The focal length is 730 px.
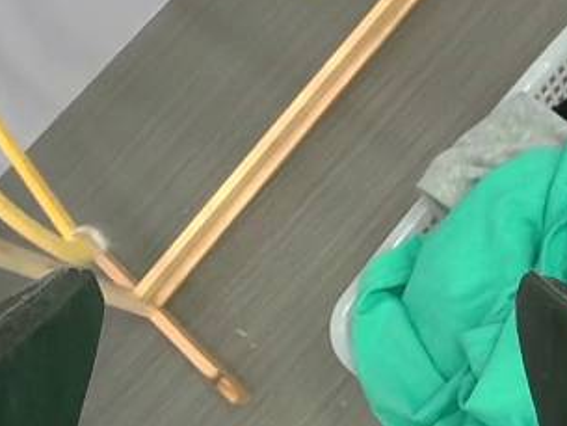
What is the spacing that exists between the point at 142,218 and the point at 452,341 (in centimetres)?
40.5

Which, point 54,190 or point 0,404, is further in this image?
point 54,190

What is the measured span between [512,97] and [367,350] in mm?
213

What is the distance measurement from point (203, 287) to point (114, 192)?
163 millimetres

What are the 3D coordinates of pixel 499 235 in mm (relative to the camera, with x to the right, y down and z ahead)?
(139, 14, 465)

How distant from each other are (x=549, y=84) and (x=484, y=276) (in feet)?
0.580

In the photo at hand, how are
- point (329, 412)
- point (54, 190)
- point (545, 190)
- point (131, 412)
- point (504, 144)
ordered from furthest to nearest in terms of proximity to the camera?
point (54, 190)
point (131, 412)
point (329, 412)
point (504, 144)
point (545, 190)

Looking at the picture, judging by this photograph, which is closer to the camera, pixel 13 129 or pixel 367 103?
pixel 367 103

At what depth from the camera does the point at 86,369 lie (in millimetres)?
143

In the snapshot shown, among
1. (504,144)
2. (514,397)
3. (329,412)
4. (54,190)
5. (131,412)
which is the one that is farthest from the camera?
(54,190)

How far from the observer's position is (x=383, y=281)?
525 mm

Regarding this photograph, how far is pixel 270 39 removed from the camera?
0.786 meters

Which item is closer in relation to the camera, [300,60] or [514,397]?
[514,397]

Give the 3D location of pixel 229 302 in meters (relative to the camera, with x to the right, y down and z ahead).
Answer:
(-0.051, 0.084, 0.701)

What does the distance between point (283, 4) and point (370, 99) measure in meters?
0.166

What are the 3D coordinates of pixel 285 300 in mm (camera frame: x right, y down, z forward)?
(2, 80, 680)

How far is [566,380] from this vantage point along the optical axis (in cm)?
11.9

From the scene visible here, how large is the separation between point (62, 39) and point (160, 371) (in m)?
0.377

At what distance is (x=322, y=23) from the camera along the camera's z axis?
767mm

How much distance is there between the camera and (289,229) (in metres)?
0.702

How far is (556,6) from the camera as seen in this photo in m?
0.671

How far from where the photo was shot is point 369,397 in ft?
1.650

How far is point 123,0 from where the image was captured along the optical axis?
2.711 feet
